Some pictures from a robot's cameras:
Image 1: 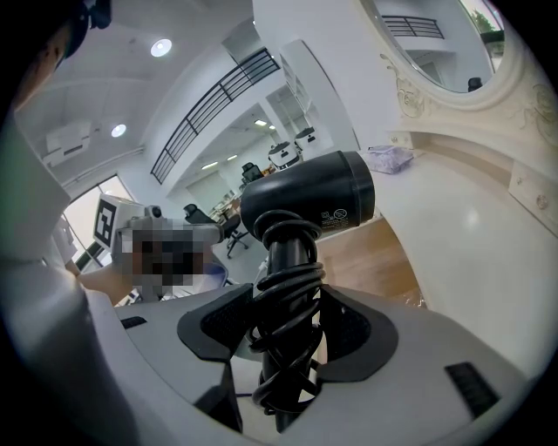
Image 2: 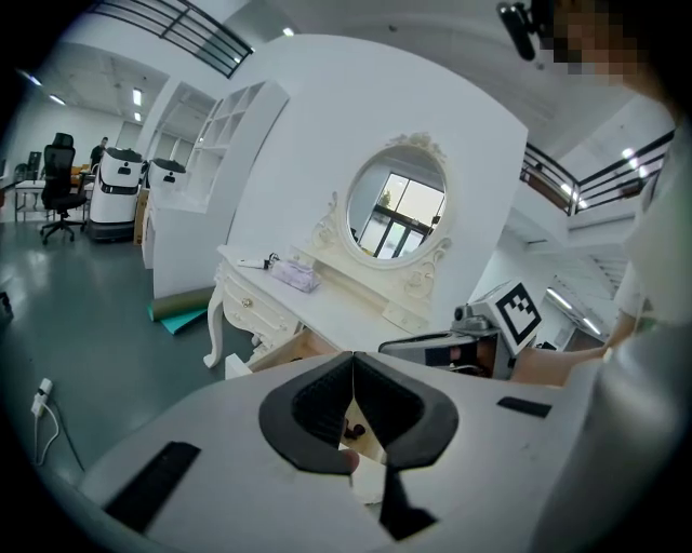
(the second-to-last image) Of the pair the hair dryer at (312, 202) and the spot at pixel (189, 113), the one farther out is the spot at pixel (189, 113).
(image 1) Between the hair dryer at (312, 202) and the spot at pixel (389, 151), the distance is 15.5 inches.
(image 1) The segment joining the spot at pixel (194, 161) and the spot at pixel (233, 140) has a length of 57.3 inches.
